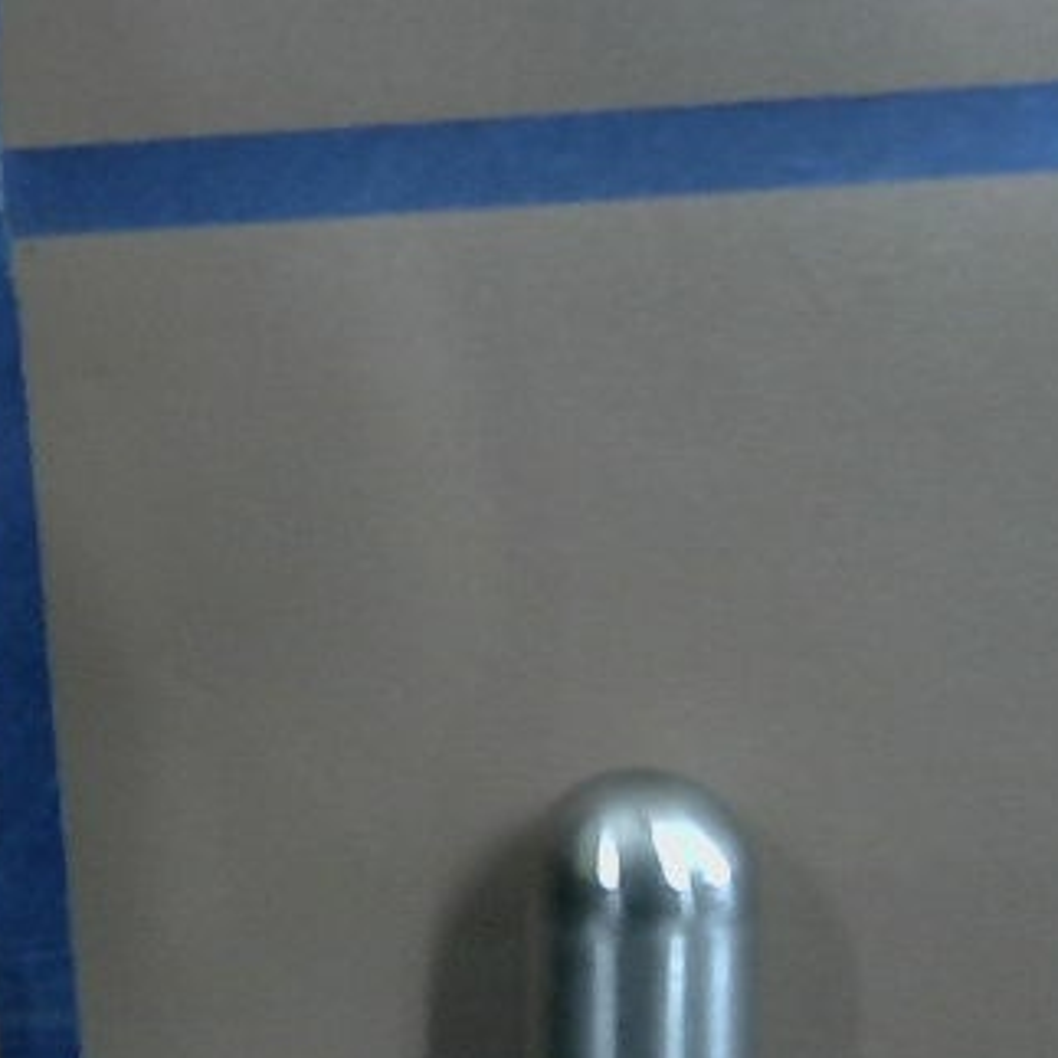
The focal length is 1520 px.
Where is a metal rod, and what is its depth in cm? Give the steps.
Location: (650, 892)
Edge pixels: (539, 1012), (752, 1016)
Size in the image = √((752 − 539)² + (1016 − 1012)²) = 213 px
Physical size ≈ 2.2 cm
Depth = focal length × physical size / size in the image = 1520 × 2.2 / 213 = 15.7 cm
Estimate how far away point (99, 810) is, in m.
0.171
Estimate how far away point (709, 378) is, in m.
0.169
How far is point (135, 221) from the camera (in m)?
0.169
